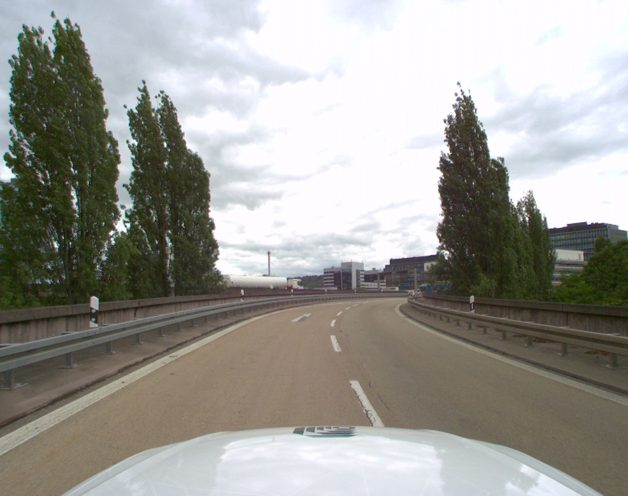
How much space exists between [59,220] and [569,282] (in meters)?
63.8

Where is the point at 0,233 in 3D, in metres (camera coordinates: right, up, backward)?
(-16.52, 0.71, -20.40)

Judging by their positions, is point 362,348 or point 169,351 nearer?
point 169,351

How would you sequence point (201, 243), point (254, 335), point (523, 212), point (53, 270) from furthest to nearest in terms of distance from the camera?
point (523, 212) → point (201, 243) → point (53, 270) → point (254, 335)

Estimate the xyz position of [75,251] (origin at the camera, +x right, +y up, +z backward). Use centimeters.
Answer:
(-1365, -29, -2200)

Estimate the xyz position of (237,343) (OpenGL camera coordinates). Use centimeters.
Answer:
(-201, -251, -990)

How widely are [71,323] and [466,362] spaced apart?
8.52 meters

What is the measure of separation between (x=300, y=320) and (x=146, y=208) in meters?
19.6

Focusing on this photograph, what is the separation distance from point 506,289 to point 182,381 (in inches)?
1035

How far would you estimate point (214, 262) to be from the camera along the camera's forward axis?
3143cm

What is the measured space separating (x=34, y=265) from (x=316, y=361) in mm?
19234

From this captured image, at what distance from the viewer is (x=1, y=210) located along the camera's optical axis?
21.5m

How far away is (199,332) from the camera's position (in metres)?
11.4

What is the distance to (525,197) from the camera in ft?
185

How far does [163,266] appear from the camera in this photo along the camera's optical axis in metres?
29.3

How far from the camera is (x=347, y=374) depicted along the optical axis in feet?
21.2

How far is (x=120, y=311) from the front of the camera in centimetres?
1030

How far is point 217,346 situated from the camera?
940 cm

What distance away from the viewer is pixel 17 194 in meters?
22.1

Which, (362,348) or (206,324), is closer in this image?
(362,348)

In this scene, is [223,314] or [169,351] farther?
[223,314]

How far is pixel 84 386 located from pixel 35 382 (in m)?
0.76

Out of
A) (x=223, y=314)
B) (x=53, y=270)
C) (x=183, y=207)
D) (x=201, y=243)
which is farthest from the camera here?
(x=201, y=243)
